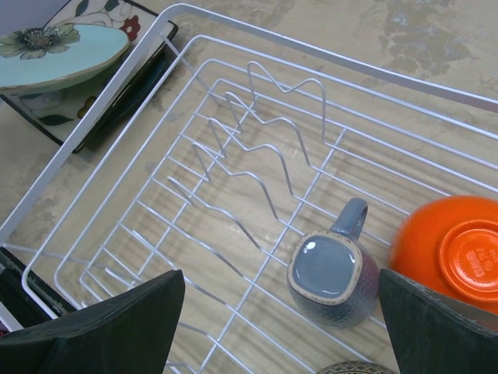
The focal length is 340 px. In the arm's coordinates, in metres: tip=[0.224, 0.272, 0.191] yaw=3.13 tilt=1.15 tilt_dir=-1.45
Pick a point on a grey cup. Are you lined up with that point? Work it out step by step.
Grey cup: at (334, 269)
Where the gripper would land if lowered straight down: (309, 290)
Gap right in the picture ≈ 0.016 m
Gap up in the picture ≈ 0.012 m
Picture right, in the arm's axes = (cos(yaw), sin(yaw)) = (cos(3.13), sin(3.13)) = (-1.000, 0.012)
Picture up, in the arm's axes = (-sin(yaw), cos(yaw)) = (-0.012, -1.000)
Move = gap right · picture right + gap up · picture up = 0.016 · (-1.000, 0.012) + 0.012 · (-0.012, -1.000) = (-0.016, -0.012) m
New position = tip + move = (0.224, 0.272) + (-0.016, -0.012) = (0.208, 0.260) m
Distance to move = √((-0.016)² + (-0.012)²) = 0.02000 m
Lined up (within 0.02 m)? 0.02000 ≥ 0.02, so no
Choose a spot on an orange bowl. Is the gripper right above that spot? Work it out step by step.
Orange bowl: at (468, 247)
Where the gripper would land if lowered straight down: (309, 290)
Gap right in the picture ≈ 0.098 m
Gap up in the picture ≈ 0.025 m
Picture right, in the arm's axes = (cos(yaw), sin(yaw)) = (cos(3.13), sin(3.13)) = (-1.000, 0.012)
Picture up, in the arm's axes = (-sin(yaw), cos(yaw)) = (-0.012, -1.000)
Move = gap right · picture right + gap up · picture up = 0.098 · (-1.000, 0.012) + 0.025 · (-0.012, -1.000) = (-0.098, -0.024) m
New position = tip + move = (0.224, 0.272) + (-0.098, -0.024) = (0.126, 0.248) m
Distance to move = √((-0.098)² + (-0.024)²) = 0.101 m
Lined up (within 0.02 m)? 0.101 ≥ 0.02, so no
